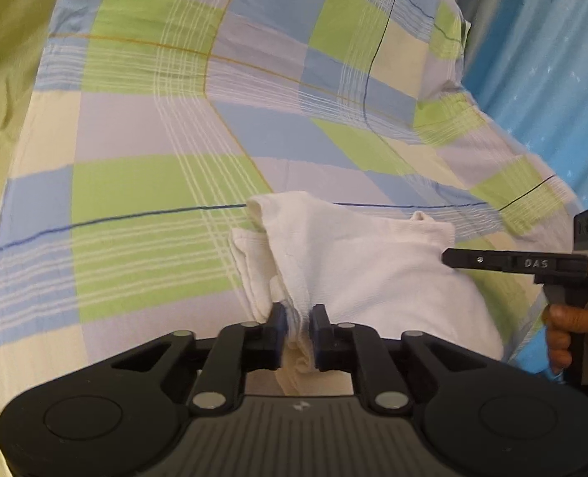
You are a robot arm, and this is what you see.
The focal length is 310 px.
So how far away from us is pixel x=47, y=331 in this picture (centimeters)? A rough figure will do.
about 11 cm
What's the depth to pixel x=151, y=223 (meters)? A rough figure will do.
about 0.18 m
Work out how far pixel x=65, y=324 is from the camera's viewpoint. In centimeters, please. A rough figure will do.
about 11 cm
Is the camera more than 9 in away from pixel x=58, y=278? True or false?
false
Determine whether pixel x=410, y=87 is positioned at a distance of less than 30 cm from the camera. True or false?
false
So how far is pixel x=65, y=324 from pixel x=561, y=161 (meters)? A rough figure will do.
about 0.96 m
